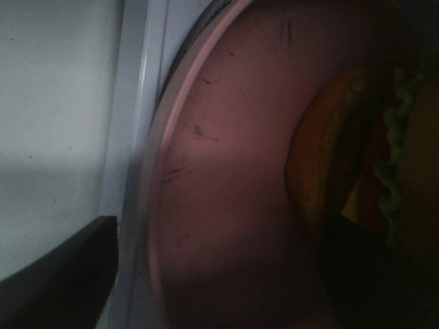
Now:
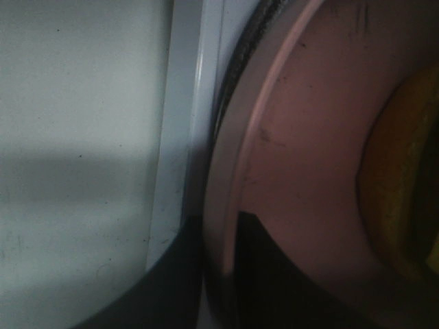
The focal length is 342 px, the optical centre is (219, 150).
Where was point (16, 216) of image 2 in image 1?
out of view
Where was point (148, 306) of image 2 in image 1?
on the gripper
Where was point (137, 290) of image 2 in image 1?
on the gripper
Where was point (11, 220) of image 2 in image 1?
out of view
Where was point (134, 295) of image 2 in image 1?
on the gripper
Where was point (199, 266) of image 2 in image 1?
on the gripper
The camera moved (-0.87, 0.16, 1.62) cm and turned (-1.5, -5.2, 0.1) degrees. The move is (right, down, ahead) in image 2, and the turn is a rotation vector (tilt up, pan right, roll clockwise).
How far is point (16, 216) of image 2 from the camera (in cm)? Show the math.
Match in image 1: out of view, so can't triangulate
Estimated depth ≈ 14.2 cm
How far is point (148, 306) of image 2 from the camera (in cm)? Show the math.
Match in image 1: it moves with the camera, so can't triangulate
Estimated depth ≈ 6.6 cm
